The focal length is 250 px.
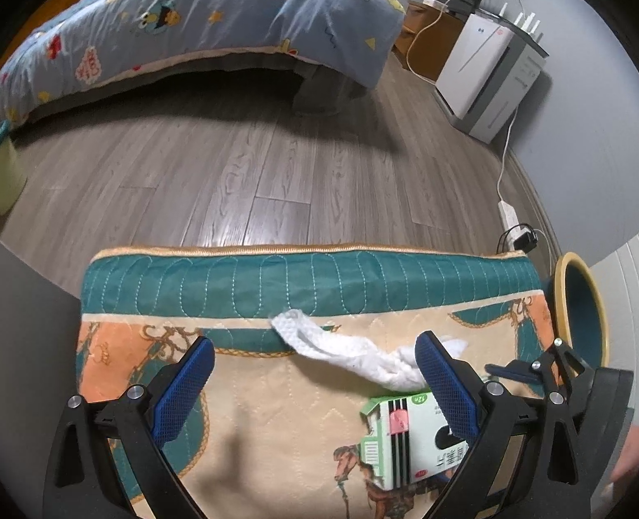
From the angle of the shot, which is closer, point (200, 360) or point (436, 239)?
point (200, 360)

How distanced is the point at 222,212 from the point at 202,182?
0.10 metres

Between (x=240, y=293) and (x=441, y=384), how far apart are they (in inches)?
5.21

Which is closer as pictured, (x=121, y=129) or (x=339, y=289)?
(x=339, y=289)

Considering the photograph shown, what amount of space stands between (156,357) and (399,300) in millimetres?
180

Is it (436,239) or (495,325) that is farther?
(436,239)

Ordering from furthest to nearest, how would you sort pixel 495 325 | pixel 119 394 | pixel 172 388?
pixel 495 325, pixel 119 394, pixel 172 388

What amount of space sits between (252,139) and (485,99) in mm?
912

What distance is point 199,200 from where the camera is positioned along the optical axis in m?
0.47

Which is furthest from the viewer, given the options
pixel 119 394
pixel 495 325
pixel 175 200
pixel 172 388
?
pixel 175 200

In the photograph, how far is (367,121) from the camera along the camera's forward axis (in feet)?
2.33

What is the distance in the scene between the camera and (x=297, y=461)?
0.13 m

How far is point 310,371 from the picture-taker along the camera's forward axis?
0.16 meters

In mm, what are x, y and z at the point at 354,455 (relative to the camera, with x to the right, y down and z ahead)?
(26, 139, 140)

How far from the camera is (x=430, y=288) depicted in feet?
0.63

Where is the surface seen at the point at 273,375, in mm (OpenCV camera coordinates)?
(-31, 76, 154)

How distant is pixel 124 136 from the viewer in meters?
0.51

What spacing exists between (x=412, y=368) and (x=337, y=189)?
18.03 inches

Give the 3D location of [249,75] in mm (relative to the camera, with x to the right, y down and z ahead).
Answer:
(-256, -682, 734)

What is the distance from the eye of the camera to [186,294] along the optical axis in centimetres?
15.5

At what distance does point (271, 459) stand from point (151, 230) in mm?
457

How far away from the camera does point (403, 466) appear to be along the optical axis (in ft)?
0.41

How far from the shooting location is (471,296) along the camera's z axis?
19.7cm
